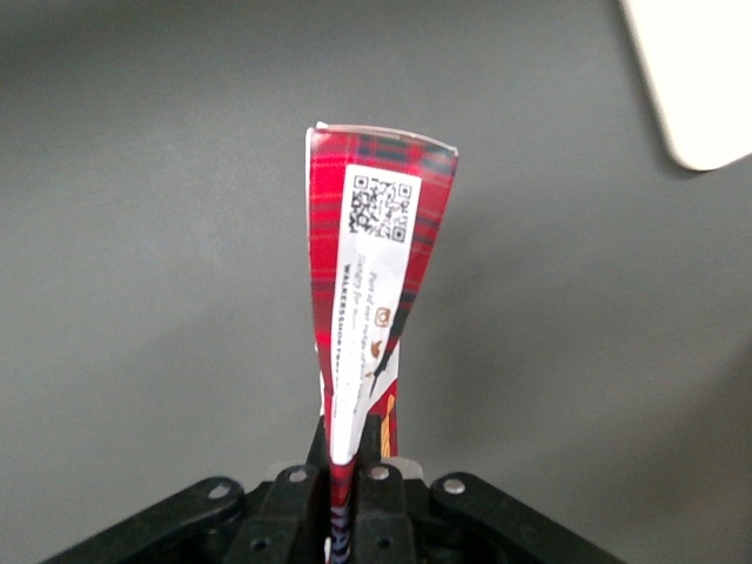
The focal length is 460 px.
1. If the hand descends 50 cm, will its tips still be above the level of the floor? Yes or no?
no
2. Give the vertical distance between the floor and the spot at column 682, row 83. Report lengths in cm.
0.0 cm
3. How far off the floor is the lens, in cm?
39.8 cm
